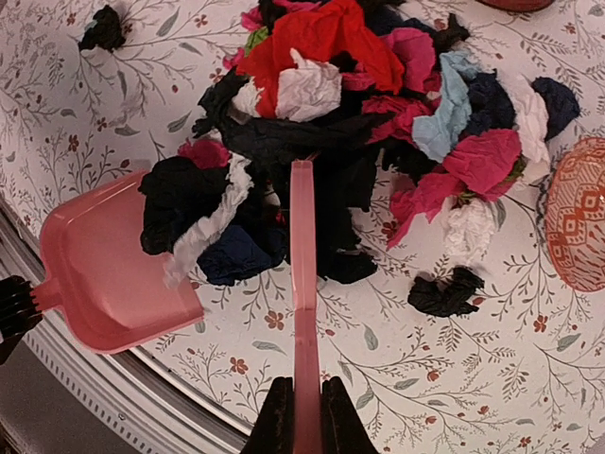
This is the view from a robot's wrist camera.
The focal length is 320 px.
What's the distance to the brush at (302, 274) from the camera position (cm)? 12.0
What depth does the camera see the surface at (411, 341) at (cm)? 25.6
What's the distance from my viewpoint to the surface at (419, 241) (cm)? 24.5
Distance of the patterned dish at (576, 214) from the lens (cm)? 14.9
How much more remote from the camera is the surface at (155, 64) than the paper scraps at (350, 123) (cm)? 6.5
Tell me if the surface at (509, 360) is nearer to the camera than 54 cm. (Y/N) Y
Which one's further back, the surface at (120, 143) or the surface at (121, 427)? surface at (121, 427)
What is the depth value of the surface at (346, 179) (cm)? 20.5
